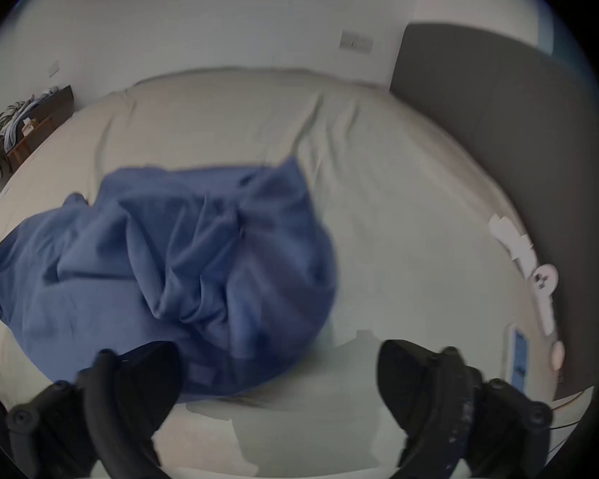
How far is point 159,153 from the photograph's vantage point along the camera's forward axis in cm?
22.9

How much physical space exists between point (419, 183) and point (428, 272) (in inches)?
6.10

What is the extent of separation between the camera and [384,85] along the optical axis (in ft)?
2.813

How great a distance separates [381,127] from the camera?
1.225 feet

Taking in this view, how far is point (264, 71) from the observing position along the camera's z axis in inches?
24.51

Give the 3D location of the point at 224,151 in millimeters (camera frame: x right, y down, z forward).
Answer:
(-97, -118, 240)

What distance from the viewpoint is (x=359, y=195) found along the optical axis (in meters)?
0.221

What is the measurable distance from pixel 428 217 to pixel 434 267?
0.074m

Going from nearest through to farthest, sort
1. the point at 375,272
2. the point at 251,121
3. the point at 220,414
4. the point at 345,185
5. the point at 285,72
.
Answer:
1. the point at 220,414
2. the point at 375,272
3. the point at 345,185
4. the point at 251,121
5. the point at 285,72

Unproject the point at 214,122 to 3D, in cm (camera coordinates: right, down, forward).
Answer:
(-14.2, -20.5, 29.3)

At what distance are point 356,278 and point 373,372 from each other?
7.4 centimetres

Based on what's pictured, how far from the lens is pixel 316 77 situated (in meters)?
0.633

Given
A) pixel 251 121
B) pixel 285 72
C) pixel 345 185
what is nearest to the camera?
pixel 345 185

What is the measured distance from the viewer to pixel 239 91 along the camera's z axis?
0.413 metres

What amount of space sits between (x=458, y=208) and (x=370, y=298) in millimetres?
225

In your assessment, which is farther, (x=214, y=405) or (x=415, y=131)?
(x=415, y=131)

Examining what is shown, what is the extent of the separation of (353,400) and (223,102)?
1.690 feet

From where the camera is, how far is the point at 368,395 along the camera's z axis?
0.356 feet

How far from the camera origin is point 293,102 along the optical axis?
0.387 m

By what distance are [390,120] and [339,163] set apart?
31.8 centimetres

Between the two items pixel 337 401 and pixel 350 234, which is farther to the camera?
pixel 350 234

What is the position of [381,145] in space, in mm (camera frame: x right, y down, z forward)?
(147, -165, 317)

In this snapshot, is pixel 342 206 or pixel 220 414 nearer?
pixel 220 414
